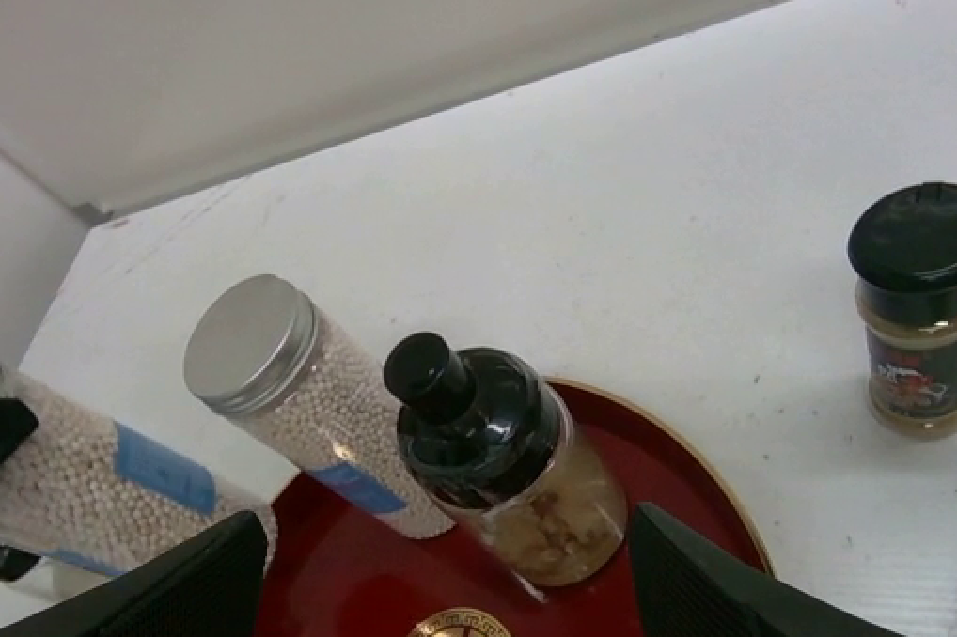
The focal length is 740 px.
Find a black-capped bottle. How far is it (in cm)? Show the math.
Position in the image: (493, 448)
Edge pixels: (442, 509), (561, 399)
Size in pixels = √((561 − 442)² + (509 − 399)²) = 162 px
Physical size ≈ 6.0 cm
Depth = focal length × physical size ÷ size in pixels = 740 × 6.0 ÷ 162 = 27.4 cm
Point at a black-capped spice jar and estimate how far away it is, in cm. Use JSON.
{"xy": [924, 247], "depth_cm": 22.1}
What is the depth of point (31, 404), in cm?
25.6
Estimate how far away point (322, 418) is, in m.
0.293
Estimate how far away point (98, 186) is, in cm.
80.9
